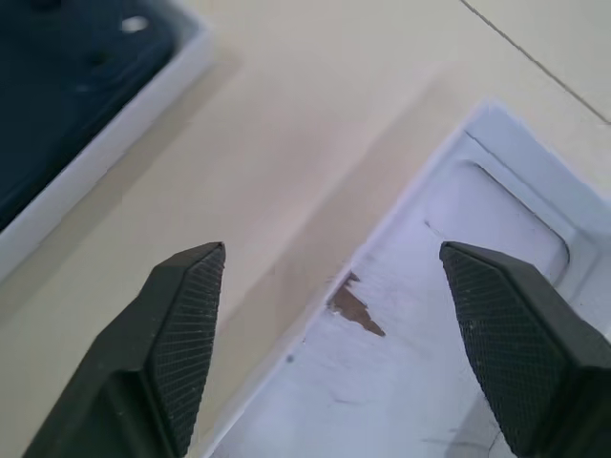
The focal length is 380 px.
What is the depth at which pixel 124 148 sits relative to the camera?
0.151m

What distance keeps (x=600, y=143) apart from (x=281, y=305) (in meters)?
0.207

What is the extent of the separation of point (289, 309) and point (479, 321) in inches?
3.67

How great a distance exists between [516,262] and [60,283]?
0.156 meters

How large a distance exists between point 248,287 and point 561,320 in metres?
0.120

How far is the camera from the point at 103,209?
154 millimetres

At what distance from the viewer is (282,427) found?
14.9 centimetres

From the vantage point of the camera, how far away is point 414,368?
164 millimetres

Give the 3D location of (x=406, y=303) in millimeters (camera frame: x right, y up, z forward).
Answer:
(48, -34, 170)

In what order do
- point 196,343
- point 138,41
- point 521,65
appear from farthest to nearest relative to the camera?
1. point 521,65
2. point 138,41
3. point 196,343

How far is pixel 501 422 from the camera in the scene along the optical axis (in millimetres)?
74

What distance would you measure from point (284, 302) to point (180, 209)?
6.0 cm

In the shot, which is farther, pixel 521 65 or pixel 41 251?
pixel 521 65

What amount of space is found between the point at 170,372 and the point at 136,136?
0.388 ft

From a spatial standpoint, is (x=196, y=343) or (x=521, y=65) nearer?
(x=196, y=343)

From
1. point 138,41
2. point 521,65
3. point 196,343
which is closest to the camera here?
point 196,343

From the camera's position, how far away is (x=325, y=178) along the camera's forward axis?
0.181m

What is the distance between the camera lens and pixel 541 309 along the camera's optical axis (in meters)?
0.065

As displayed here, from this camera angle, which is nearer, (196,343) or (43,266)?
(196,343)

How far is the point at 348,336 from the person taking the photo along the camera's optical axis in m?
0.161

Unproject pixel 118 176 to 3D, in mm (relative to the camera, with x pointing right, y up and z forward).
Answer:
(-77, 22, 159)

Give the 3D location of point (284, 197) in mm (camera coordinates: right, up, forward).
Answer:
(-8, 14, 175)

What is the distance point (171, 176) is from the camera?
164 mm
